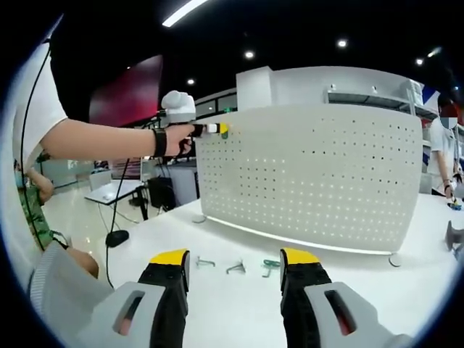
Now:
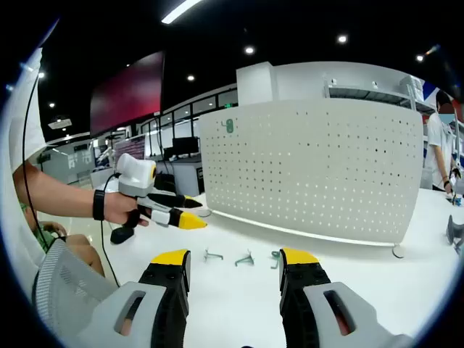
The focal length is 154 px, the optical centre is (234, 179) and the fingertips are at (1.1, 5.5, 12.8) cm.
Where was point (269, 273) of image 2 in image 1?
[261, 281]
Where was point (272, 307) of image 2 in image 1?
[267, 313]
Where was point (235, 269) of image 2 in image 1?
[226, 276]
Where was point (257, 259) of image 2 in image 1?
[248, 267]
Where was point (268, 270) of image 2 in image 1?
[260, 279]
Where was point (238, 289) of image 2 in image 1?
[228, 297]
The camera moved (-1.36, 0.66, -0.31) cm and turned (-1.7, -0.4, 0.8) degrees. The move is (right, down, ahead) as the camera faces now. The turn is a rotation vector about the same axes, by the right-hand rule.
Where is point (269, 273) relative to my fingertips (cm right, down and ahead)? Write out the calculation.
Match in image 1: (261, 281)
Lens distortion: too large to triangulate
Estimated depth ≈ 27.7 cm
Right of the camera ≈ 7.4 cm
Down from the camera ≈ 20.1 cm
Offset = (right, down, depth) - fingertips = (7.4, 20.1, 27.7) - (1.1, 5.5, 12.8) = (6.3, 14.6, 14.9) cm
Would closing now pinch that exact spot? no
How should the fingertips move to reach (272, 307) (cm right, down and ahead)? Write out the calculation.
Match in image 1: (267, 313)
Lens distortion: too large to triangulate
Estimated depth ≈ 19.1 cm
Right of the camera ≈ 6.7 cm
Down from the camera ≈ 22.3 cm
Offset = (right, down, depth) - fingertips = (6.7, 22.3, 19.1) - (1.1, 5.5, 12.8) = (5.6, 16.8, 6.3) cm
Would closing now pinch that exact spot? no
